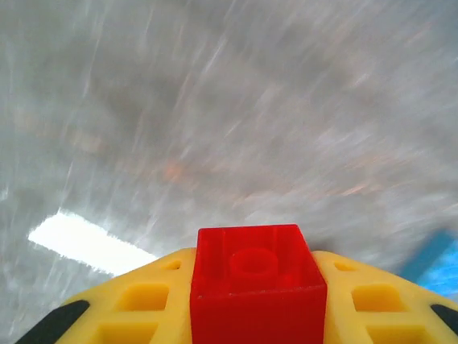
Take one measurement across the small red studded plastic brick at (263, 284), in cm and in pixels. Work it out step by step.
Physical span ≈ 2.7 cm
Edges: (191, 284), (325, 284)
Apparent span = 325 − 191 = 134 px
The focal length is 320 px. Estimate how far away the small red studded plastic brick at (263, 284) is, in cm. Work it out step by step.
Depth = focal length × physical span ÷ apparent span = 320 × 2.7 ÷ 134 = 6.4 cm
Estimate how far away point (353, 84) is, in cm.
19.8
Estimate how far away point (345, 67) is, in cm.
19.4
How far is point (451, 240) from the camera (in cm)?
22.3
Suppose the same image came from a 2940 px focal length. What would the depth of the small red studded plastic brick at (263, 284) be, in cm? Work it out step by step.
Depth = focal length × physical span ÷ apparent span = 2940 × 2.7 ÷ 134 = 59.2 cm
